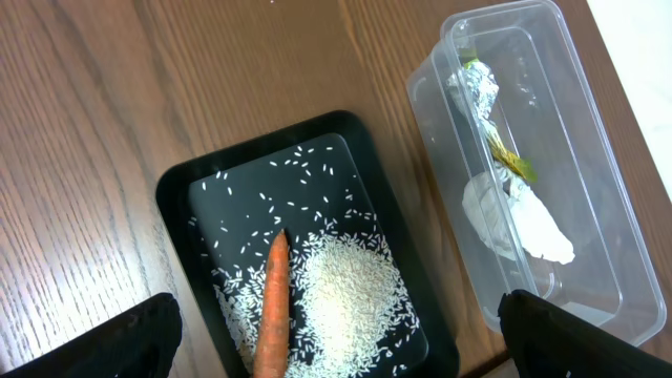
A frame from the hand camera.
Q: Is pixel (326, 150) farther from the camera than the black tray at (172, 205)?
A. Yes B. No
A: A
